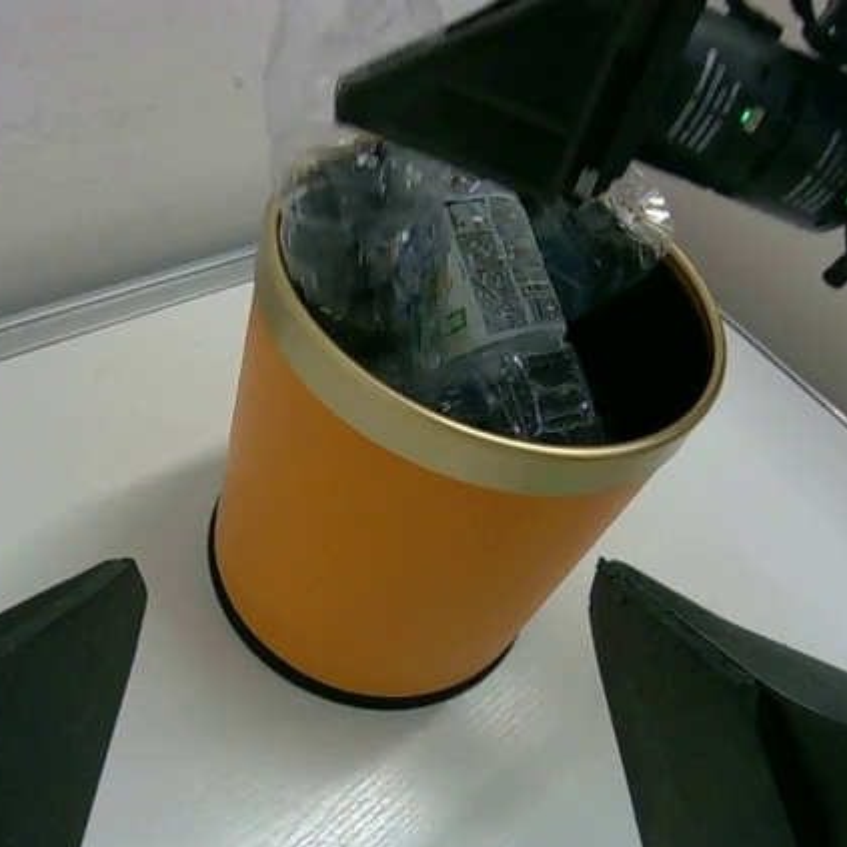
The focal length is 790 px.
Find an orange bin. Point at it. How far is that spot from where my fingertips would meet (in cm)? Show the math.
Where the fingertips would meet: pixel (358, 579), depth ≈ 14.9 cm
Orange bin: pixel (389, 539), depth ≈ 35.6 cm
Forward = object depth − fingertip depth = 35.6 − 14.9 = 20.7 cm
Right of the fingertips ≈ 0.5 cm
Down from the fingertips ≈ 0.8 cm
Straight-line distance = √(forward² + right² + down²) = √(20.7² + 0.5² + 0.8²) = 20.7 cm
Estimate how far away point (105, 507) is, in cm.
53.2
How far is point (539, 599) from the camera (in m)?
0.439
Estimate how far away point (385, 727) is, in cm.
49.2
